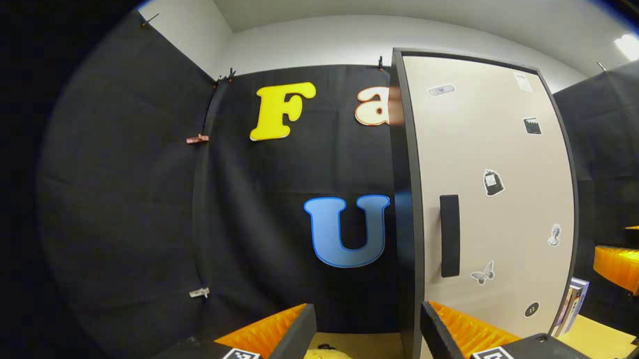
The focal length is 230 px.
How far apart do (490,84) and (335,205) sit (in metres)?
0.685

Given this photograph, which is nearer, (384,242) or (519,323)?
(519,323)

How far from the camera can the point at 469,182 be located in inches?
12.26

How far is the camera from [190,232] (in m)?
0.820

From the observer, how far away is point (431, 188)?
12.99 inches

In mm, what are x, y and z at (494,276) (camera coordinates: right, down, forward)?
(300, 193, 266)

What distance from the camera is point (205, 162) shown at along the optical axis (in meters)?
0.929

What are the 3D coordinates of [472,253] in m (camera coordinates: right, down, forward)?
(0.250, 0.139, 0.288)

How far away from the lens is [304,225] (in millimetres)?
846

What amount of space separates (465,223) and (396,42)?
49.96 inches

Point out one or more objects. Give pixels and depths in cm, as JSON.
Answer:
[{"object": "handle", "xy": [450, 235], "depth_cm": 28.3}]

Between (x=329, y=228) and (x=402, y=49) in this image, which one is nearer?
(x=402, y=49)

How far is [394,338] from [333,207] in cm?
66.3

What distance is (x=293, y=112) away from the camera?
3.143 feet

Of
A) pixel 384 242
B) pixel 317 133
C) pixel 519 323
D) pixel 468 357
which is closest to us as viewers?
pixel 468 357

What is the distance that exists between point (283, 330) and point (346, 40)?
1408mm

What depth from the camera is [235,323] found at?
77.8 cm

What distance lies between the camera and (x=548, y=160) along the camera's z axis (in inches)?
10.40
